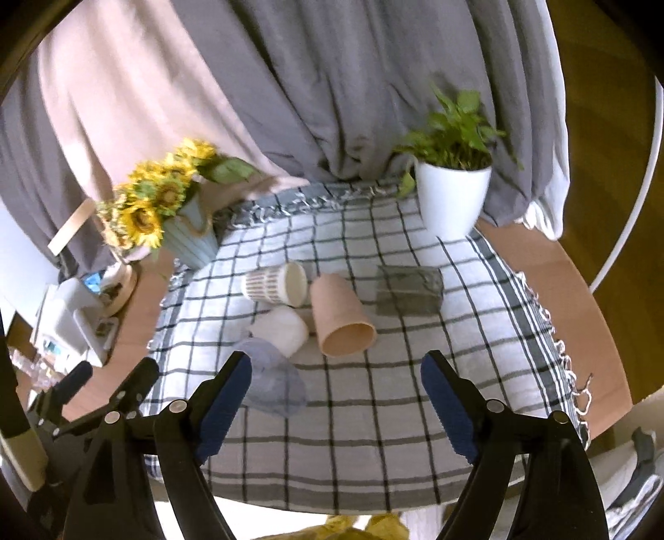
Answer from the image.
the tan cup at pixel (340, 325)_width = 6.4 cm
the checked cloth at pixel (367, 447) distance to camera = 25.8 cm
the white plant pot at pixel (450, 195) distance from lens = 36.7 cm
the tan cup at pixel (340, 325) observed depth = 29.3 cm
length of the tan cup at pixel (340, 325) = 11.4 cm
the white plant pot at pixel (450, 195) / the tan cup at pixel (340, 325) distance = 27.4 cm
